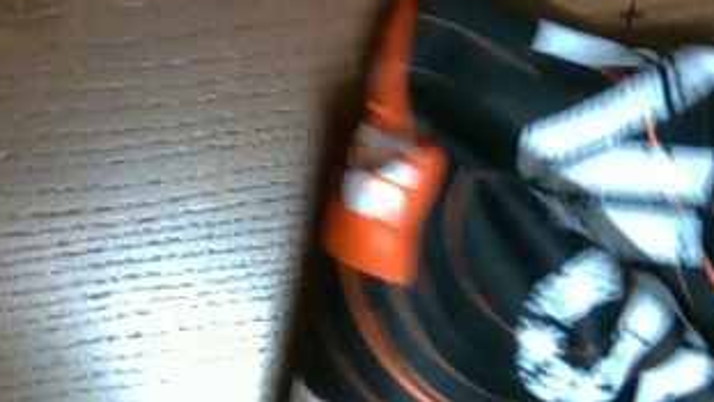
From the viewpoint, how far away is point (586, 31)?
0.18 meters

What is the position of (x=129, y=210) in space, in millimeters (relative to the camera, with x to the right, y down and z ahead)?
(-50, 2, 161)

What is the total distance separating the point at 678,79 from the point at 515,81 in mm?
41

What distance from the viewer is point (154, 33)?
0.15 meters

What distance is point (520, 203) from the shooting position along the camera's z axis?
6.41 inches

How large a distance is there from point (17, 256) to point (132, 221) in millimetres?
26

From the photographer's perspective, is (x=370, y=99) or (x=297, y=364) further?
(x=297, y=364)

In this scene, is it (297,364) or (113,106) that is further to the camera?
(297,364)

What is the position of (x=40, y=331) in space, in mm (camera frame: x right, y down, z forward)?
(-73, 30, 166)

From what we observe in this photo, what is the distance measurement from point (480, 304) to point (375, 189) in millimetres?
35

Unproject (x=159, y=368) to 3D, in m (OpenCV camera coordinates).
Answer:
(-0.049, 0.041, 0.178)

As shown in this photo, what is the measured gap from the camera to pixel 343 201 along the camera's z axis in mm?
159

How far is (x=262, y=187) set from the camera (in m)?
0.17

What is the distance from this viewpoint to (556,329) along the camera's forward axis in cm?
17.2

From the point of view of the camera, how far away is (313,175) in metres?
0.17

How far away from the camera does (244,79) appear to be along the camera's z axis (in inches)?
6.25

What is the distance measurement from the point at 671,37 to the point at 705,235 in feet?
0.16

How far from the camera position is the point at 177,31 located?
15.1 cm

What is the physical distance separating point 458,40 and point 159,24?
0.06m

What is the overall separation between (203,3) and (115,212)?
0.05 meters

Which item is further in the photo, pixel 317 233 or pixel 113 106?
pixel 317 233
